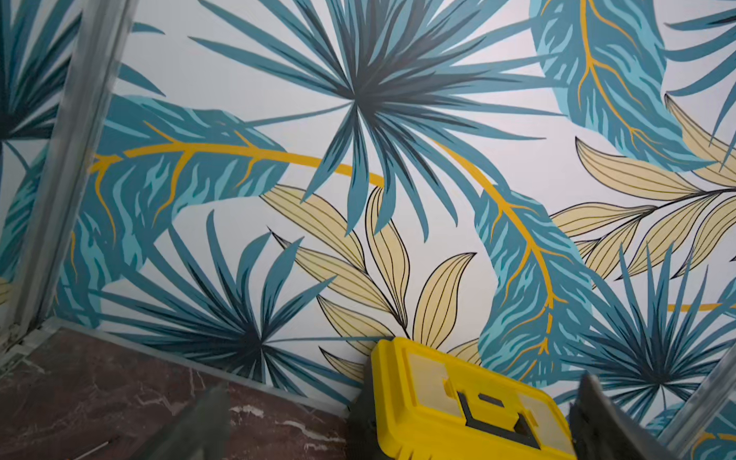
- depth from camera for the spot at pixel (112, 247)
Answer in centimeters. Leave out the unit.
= 54.8
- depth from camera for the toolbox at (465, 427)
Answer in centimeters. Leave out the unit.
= 47.1
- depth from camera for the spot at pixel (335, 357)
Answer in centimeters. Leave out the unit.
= 64.1
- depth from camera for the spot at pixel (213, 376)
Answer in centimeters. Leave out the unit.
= 59.5
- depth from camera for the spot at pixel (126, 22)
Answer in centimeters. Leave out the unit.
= 43.3
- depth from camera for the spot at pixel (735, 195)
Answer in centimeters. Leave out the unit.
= 57.3
